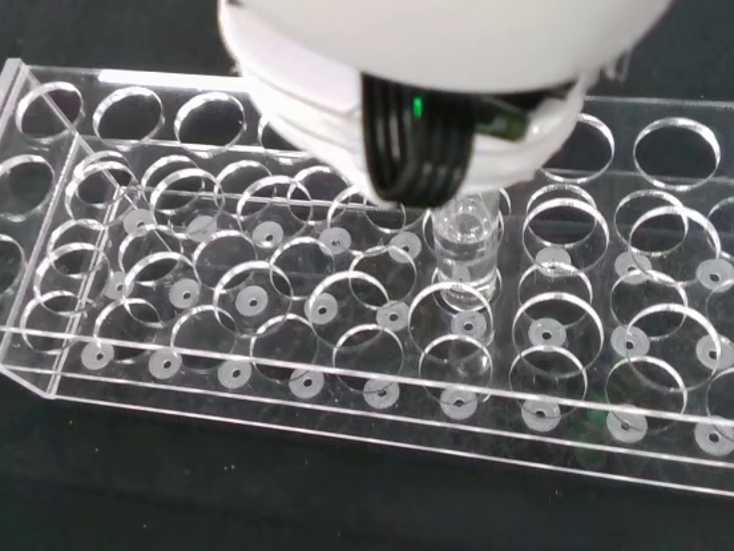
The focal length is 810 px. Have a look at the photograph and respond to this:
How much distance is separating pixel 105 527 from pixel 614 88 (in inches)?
8.73

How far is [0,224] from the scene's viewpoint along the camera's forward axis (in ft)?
0.73

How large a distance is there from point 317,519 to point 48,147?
134 millimetres

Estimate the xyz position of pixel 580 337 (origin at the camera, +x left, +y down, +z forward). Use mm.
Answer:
(-64, 19, 247)

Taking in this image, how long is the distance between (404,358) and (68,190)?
11.4 centimetres

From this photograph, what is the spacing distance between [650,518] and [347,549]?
0.08m

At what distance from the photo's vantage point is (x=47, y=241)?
24.2 cm

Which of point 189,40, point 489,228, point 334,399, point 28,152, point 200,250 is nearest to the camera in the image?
point 489,228

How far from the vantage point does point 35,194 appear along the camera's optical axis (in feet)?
0.80

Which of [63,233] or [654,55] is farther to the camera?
[654,55]

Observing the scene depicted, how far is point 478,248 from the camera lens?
19.8cm

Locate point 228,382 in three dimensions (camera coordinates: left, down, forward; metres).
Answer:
(0.044, 0.034, 0.257)

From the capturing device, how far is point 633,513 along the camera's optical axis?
9.02 inches

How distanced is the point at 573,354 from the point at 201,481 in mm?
119

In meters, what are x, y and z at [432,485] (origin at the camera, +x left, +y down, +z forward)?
(-0.019, 0.061, 0.239)

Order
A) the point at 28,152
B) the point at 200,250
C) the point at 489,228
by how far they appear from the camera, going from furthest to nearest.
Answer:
1. the point at 200,250
2. the point at 28,152
3. the point at 489,228

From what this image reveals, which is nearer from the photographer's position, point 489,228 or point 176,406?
point 489,228

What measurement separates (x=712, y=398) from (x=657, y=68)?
0.395 feet

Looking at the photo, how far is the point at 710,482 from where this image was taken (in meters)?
0.23

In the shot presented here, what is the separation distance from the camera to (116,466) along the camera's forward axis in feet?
0.83

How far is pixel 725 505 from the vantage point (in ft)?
0.74

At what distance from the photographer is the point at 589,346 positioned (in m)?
0.25

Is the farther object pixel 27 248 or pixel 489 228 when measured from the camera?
pixel 27 248
